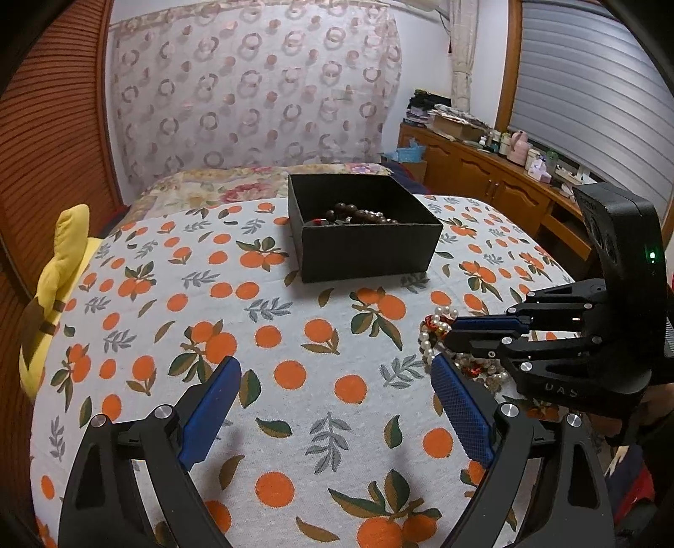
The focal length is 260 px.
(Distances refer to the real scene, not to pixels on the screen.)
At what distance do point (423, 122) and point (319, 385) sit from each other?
2.270 m

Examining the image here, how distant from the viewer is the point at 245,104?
1.492 meters

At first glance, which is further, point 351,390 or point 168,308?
point 168,308

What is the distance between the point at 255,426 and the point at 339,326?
0.097 m

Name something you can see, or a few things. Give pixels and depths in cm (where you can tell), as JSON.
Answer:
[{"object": "yellow plush toy", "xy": [54, 295]}, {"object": "pearls", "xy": [438, 333], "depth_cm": 19.0}, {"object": "black open box", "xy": [366, 249], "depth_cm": 21.6}, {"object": "wooden sideboard", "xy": [505, 181], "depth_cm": 118.1}, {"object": "patterned curtain", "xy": [252, 93], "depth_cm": 145.2}]

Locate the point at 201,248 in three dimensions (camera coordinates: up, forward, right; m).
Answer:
(0.043, 0.255, -0.149)

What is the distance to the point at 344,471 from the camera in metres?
0.119

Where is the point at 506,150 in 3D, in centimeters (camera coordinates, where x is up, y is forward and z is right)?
(96.1, 134.3, 119.4)

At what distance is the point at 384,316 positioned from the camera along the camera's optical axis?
0.208 meters

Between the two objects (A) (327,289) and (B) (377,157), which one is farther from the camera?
(B) (377,157)

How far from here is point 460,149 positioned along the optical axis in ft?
4.731

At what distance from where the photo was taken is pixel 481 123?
4.475ft

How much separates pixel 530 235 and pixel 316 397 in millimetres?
1478

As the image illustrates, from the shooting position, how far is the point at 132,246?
9.87 inches

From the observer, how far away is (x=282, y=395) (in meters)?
0.151

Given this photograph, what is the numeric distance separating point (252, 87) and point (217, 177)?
3.097 ft

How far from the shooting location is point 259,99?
1502mm

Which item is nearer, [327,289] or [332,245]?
[332,245]
